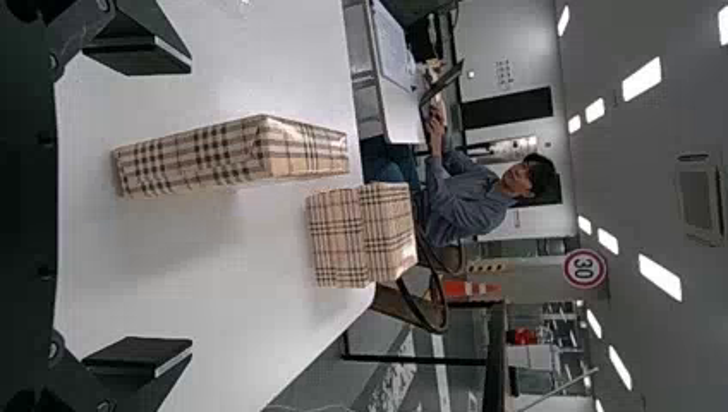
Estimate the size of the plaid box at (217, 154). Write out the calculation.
Real size ≈ 13.9 cm
Endpoints: (115, 167), (345, 139)
Size in the image = √((345 - 115)² + (167 - 139)²) = 232 px
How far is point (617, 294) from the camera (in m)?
5.793
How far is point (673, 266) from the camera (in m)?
3.926
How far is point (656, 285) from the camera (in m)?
4.414
